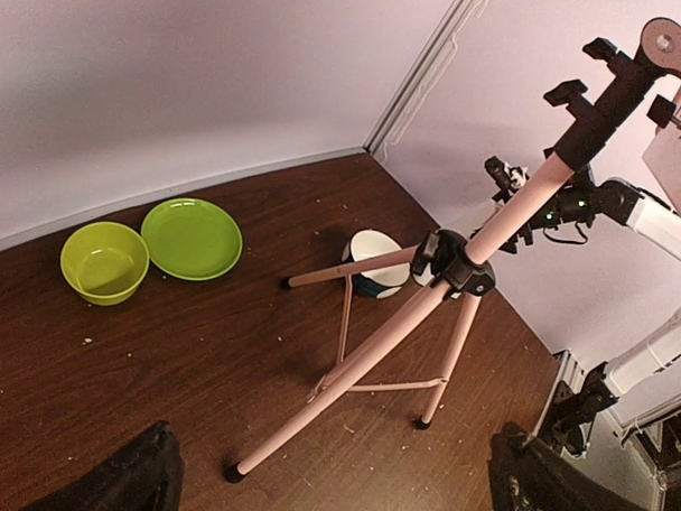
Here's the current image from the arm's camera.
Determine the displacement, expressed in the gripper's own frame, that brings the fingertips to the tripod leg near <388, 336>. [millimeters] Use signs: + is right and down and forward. 40, 89, 171
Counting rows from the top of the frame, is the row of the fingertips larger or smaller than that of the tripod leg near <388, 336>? larger
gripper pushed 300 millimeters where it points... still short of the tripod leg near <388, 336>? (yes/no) no
